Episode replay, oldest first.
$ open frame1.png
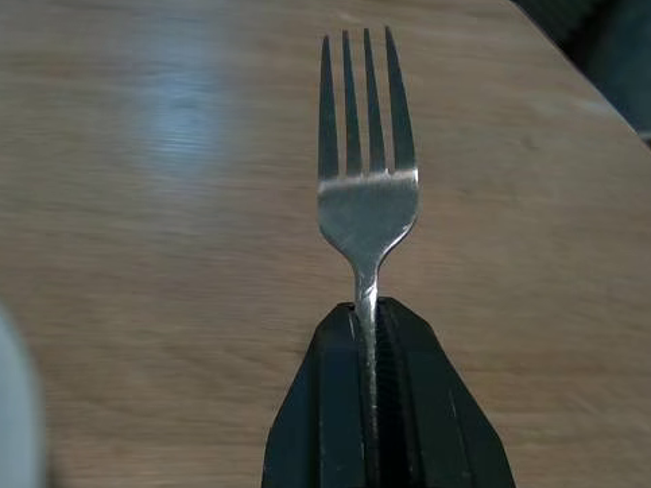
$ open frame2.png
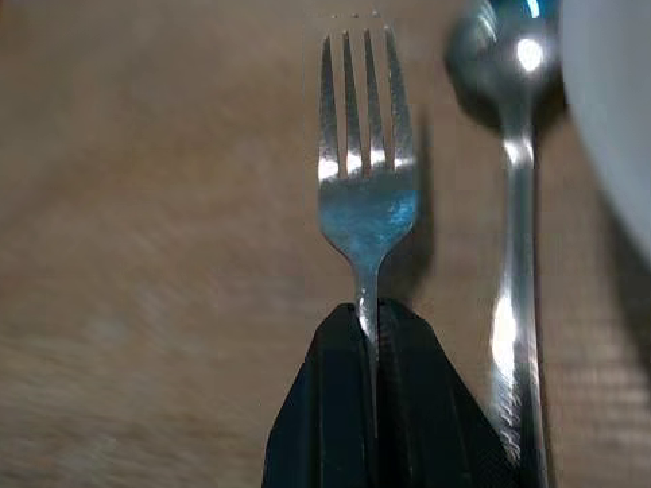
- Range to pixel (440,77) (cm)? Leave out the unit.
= 14.0
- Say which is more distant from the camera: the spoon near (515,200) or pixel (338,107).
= pixel (338,107)
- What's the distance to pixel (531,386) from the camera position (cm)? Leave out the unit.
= 9.7
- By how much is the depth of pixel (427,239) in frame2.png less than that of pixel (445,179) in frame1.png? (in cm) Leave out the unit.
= 13.5
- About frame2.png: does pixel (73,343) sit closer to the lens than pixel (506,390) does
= No.
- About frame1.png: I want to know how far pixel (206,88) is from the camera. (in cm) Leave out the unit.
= 27.7
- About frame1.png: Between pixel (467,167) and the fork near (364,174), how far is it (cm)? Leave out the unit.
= 15.3
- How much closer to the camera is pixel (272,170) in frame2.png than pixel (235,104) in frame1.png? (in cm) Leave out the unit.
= 11.0
